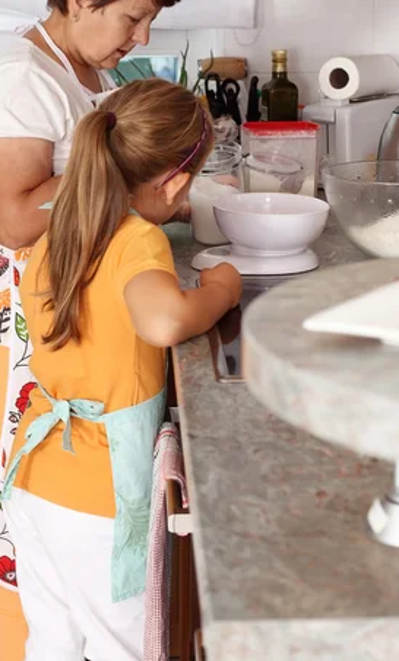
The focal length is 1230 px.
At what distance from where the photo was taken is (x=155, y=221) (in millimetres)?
1870

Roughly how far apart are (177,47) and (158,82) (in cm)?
140

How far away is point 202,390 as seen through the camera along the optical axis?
1491 millimetres

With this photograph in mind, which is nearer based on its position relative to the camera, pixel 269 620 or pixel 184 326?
pixel 269 620

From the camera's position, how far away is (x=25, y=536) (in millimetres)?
1896

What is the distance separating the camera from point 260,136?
8.11ft

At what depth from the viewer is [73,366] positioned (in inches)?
69.3

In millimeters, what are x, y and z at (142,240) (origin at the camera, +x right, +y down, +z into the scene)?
(-78, -123, 1685)

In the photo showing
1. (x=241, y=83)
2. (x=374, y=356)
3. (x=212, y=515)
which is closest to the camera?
(x=374, y=356)

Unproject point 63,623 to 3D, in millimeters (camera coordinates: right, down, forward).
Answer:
(-211, 456, 1916)

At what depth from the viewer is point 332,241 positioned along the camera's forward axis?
2.31m

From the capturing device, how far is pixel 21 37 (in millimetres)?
2116

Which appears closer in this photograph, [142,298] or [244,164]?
[142,298]

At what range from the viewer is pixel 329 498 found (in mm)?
1114

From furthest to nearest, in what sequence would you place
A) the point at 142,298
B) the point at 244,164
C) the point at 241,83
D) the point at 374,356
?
the point at 241,83 > the point at 244,164 > the point at 142,298 > the point at 374,356

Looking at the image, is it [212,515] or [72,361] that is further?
[72,361]

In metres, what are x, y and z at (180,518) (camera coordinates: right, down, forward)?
(-0.02, 0.23, 1.48)

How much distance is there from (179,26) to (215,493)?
80.9 inches

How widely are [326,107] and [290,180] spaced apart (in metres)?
0.51

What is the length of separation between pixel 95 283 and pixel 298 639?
34.4 inches

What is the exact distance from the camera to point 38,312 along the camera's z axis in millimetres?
1776

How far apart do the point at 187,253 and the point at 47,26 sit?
18.5 inches

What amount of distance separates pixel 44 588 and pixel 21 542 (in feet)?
0.27
